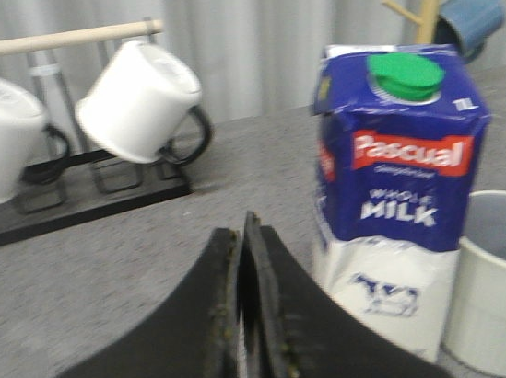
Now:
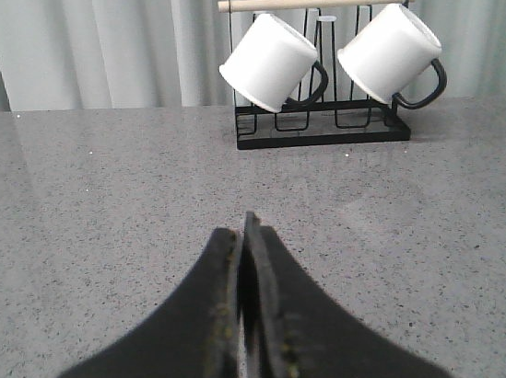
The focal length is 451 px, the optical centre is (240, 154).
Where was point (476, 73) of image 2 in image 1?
[256, 88]
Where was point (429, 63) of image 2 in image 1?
[187, 113]
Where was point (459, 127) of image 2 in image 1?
[243, 162]
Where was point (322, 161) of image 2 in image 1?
[81, 253]
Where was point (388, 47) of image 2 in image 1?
[133, 101]
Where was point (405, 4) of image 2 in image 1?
[151, 36]
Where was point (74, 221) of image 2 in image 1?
out of view
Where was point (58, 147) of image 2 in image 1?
out of view
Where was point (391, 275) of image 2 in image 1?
out of view
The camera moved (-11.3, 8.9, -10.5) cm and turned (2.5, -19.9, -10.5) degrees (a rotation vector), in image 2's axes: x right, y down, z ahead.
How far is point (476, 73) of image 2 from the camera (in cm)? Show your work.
Match in image 1: (256, 88)
Lens distortion: small
With the camera's turn undone = (256, 88) rotated by (-2.5, 19.9, 10.5) degrees = (431, 123)
Parallax in y = 123 - 73 = 50 px
Pixels from centre = 123 - 154 = -31 px
Depth = (focal length * move down - pixels from centre * move ahead) / parallax = (451 * 8.9 - (-31) * (-10.5)) / 50 = (4013.9 - 325.5) / 50 = 3688.4 / 50 = 73.8 cm
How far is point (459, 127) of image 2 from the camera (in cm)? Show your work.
Match in image 1: (243, 162)
Lens distortion: small
With the camera's turn undone = (243, 162) rotated by (-2.5, 19.9, 10.5) degrees = (402, 199)
Parallax in y = 199 - 127 = 72 px
Pixels from centre = 199 - 154 = 45 px
Depth = (focal length * move down - pixels from centre * move ahead) / parallax = (451 * 8.9 - 45 * (-10.5)) / 72 = (4013.9 - (-472.5)) / 72 = 4486.4 / 72 = 62.3 cm
